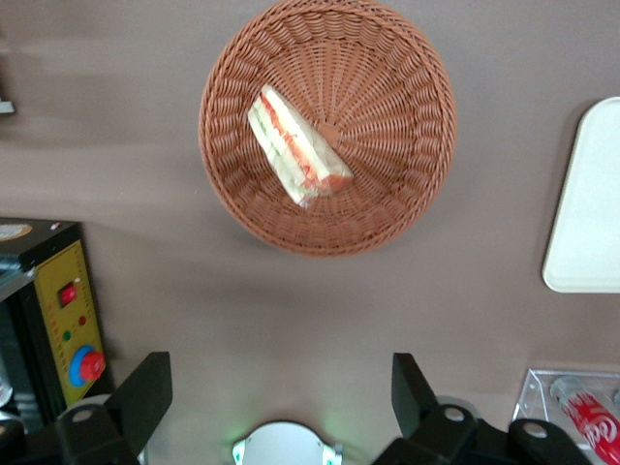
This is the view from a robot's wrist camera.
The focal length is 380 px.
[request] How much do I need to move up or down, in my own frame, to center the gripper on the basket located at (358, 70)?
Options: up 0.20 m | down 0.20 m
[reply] up 0.20 m
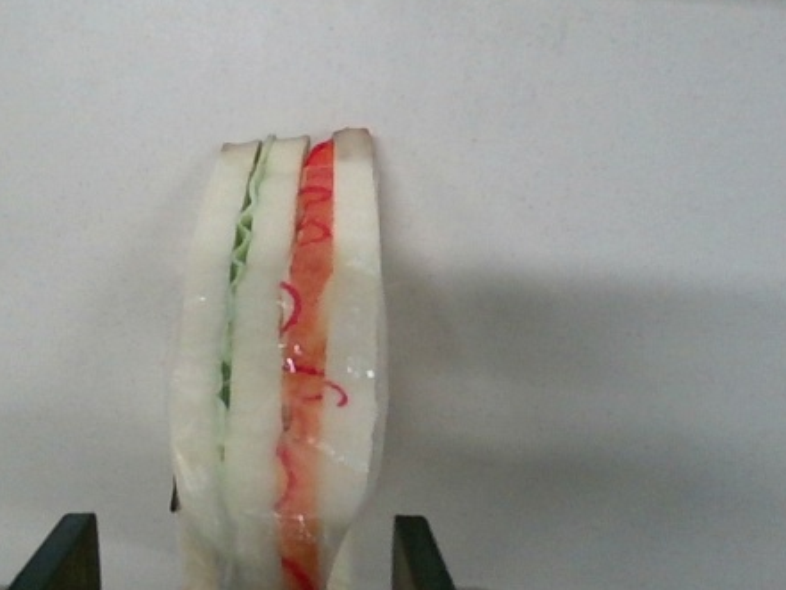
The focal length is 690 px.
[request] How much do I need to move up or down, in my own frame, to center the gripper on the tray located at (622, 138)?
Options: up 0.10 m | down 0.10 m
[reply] up 0.10 m
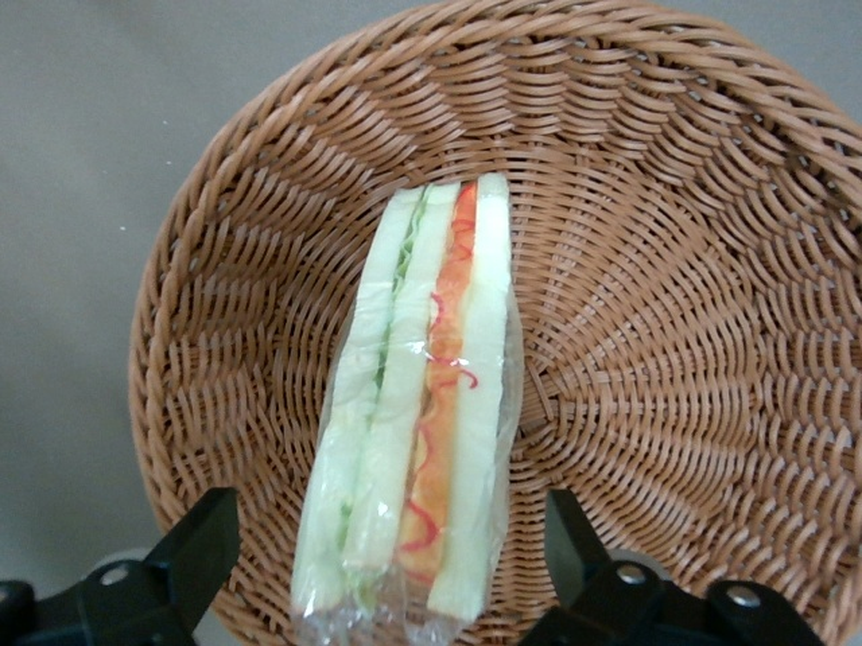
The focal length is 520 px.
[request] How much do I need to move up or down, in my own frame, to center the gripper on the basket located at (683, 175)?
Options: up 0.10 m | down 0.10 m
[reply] up 0.10 m
